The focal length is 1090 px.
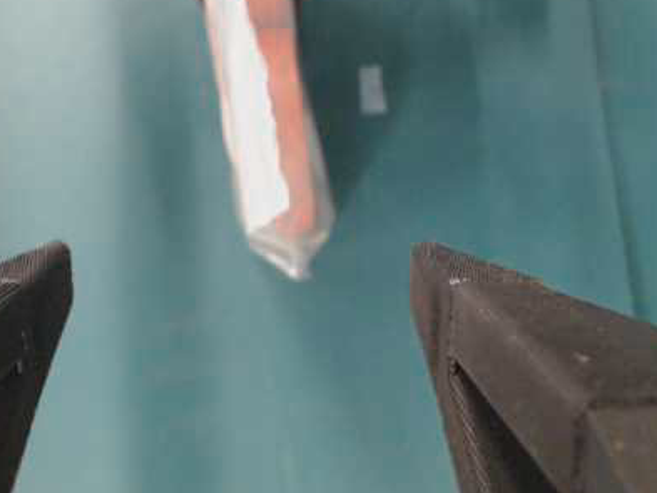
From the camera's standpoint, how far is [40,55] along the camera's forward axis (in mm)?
409

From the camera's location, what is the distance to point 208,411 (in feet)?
1.28

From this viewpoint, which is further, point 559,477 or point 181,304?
point 181,304

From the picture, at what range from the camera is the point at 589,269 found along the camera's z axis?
400 mm

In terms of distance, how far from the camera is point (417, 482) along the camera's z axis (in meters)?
0.39

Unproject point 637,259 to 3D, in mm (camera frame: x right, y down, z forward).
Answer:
(111, 5, 401)

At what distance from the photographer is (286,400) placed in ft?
1.28

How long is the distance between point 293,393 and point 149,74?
13.2cm

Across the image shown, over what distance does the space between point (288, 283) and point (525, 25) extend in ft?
0.43

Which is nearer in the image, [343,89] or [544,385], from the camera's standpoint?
[544,385]

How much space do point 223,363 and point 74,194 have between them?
0.08 meters

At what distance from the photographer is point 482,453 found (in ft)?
0.42

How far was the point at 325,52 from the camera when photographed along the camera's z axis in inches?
16.19

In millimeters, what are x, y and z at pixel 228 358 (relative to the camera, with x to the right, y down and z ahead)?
(-36, 41, 392)

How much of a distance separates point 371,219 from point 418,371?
0.189 ft

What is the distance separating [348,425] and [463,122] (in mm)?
119

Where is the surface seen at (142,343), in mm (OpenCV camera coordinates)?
(-68, 35, 393)

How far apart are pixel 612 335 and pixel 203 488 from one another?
29.6cm

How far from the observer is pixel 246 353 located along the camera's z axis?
0.39 m

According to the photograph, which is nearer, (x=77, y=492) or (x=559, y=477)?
(x=559, y=477)

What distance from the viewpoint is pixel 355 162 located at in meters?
0.41
